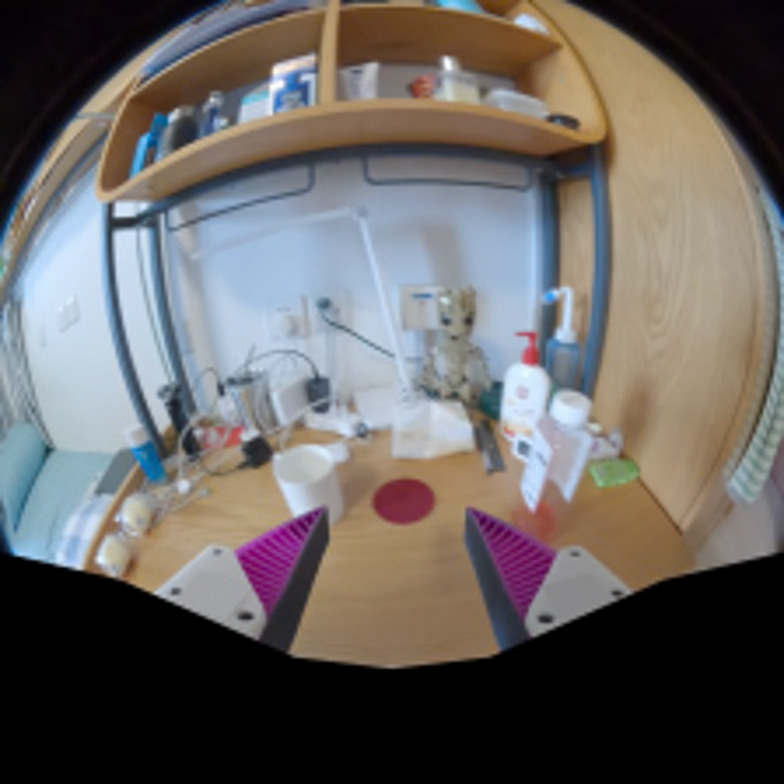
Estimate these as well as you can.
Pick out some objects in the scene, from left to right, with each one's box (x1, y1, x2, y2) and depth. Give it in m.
- blue tube: [130, 441, 168, 483], 0.393 m
- black power adapter: [242, 430, 273, 469], 0.471 m
- white mug: [273, 444, 343, 525], 0.402 m
- black power adapter: [304, 374, 329, 413], 0.544 m
- dark red round coaster: [374, 480, 434, 525], 0.402 m
- white tissue pack: [392, 399, 476, 458], 0.474 m
- groot figurine: [420, 287, 490, 406], 0.527 m
- white pump bottle: [500, 332, 550, 462], 0.439 m
- clear plastic bottle: [511, 392, 592, 542], 0.257 m
- green packet: [588, 458, 640, 486], 0.375 m

